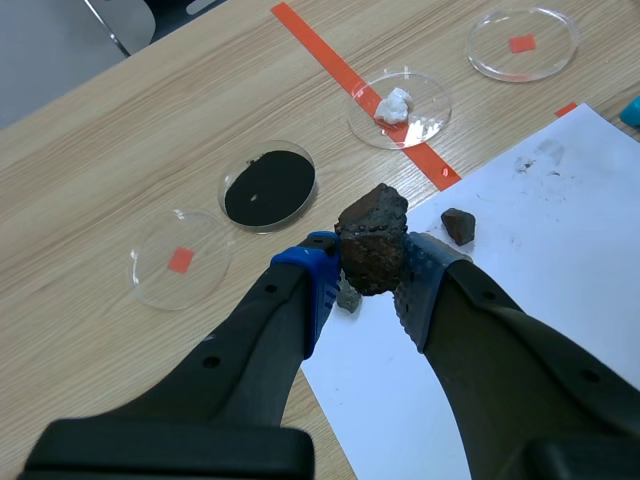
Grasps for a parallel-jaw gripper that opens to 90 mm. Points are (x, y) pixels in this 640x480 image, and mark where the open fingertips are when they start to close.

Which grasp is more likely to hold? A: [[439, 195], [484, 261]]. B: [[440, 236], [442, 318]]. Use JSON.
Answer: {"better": "A", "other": "finger_hits_object"}

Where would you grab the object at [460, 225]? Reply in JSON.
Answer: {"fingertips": [[434, 242], [483, 212]]}

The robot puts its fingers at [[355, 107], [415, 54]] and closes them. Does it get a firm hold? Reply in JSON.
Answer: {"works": false, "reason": "misses"}

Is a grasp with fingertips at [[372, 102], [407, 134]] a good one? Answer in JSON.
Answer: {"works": true}

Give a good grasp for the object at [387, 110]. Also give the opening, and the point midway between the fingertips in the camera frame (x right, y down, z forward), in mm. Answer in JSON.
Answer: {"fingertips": [[375, 101], [420, 121]], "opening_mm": 47, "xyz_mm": [64, -117, 338]}

